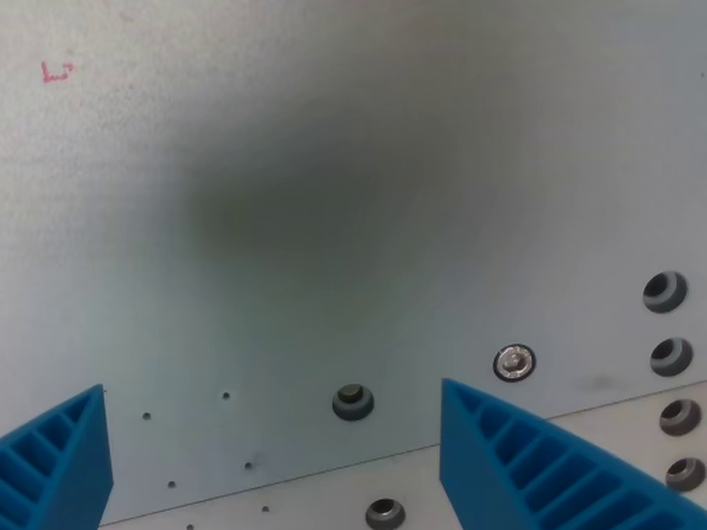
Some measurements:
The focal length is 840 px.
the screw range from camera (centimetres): 36.5
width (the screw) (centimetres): 1.7
